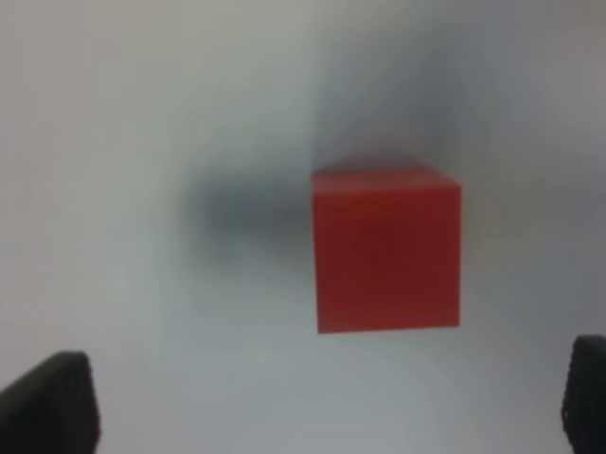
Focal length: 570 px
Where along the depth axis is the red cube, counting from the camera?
about 15.9cm
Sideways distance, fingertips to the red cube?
right 1.9cm
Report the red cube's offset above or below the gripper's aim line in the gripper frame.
up 1.6cm
